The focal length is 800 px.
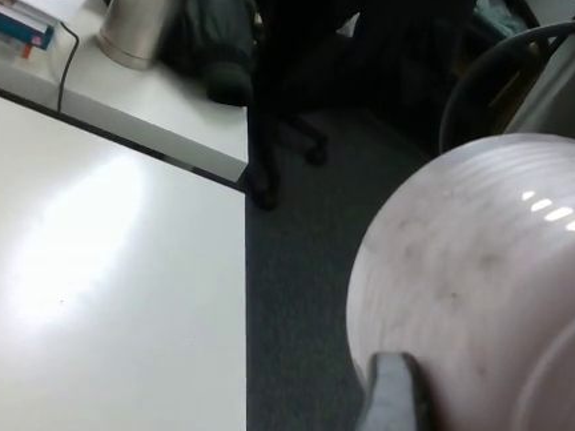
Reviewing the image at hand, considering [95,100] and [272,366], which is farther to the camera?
[272,366]

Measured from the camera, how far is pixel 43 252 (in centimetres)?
70.9

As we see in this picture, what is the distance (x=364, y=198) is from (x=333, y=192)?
0.401 feet

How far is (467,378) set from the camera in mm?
96

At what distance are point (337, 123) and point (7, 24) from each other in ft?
6.661

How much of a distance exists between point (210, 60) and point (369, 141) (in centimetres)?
188.0

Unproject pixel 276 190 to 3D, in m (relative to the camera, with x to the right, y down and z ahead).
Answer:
(-0.032, -0.069, 2.230)

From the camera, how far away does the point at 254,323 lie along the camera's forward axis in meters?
1.844

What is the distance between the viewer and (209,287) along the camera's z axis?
0.781m

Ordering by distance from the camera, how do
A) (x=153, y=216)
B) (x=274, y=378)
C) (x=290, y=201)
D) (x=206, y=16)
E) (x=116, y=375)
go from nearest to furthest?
1. (x=116, y=375)
2. (x=153, y=216)
3. (x=206, y=16)
4. (x=274, y=378)
5. (x=290, y=201)

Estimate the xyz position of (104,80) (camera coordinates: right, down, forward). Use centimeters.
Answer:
(-20.9, -15.5, 93.3)

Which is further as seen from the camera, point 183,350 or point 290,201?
point 290,201

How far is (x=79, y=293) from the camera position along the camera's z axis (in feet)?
2.276

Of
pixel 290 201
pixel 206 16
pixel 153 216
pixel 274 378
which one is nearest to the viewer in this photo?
pixel 153 216

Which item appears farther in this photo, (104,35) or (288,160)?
(288,160)

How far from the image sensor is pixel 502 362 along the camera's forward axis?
0.305ft

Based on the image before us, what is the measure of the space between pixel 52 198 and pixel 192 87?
31.3 centimetres

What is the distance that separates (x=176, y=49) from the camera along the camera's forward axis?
102.9cm

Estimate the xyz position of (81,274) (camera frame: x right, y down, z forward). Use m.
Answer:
(-0.179, 0.052, 0.711)

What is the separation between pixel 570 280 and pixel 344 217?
2.296 metres

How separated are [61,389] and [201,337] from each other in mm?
146

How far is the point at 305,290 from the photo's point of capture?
6.659ft

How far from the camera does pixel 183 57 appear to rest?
40.47 inches
